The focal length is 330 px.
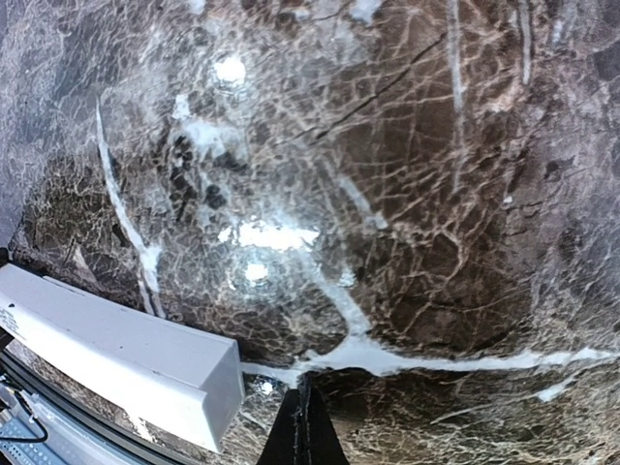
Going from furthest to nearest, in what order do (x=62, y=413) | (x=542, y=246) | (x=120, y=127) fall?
(x=62, y=413)
(x=120, y=127)
(x=542, y=246)

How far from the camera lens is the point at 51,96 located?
0.08 m

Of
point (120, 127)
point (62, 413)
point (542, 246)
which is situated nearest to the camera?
point (542, 246)

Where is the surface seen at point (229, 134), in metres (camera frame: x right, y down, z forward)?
(-0.016, -0.021, 0.069)

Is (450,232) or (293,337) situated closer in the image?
(450,232)

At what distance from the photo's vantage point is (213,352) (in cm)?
8.8

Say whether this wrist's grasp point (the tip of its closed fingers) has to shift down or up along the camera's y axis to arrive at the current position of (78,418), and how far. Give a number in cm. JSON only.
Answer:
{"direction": "down", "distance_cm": 10.2}

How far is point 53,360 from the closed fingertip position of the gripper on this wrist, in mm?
99

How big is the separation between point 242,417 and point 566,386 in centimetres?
11.0

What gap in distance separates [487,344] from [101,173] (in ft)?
0.38

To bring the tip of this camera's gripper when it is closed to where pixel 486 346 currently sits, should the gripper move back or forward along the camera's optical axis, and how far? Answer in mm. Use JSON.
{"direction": "back", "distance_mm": 24}

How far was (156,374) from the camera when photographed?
0.08 m

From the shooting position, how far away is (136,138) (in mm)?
77

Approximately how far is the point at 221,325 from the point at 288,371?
0.079 ft

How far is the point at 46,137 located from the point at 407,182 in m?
0.11

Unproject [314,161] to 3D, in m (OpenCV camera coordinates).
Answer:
(0.003, -0.014, 0.066)

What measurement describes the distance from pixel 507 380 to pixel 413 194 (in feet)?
0.19

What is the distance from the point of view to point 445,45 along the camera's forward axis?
0.161 feet

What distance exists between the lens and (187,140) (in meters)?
0.07

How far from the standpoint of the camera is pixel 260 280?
0.267 ft

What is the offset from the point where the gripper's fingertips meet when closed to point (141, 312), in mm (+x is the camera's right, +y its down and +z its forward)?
(-55, -25, 10)

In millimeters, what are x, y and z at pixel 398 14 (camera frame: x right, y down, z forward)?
(18, -40, 49)

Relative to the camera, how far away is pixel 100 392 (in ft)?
0.31

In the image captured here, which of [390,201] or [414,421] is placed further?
[414,421]

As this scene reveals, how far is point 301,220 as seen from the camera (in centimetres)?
7.2

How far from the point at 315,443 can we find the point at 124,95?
0.317ft
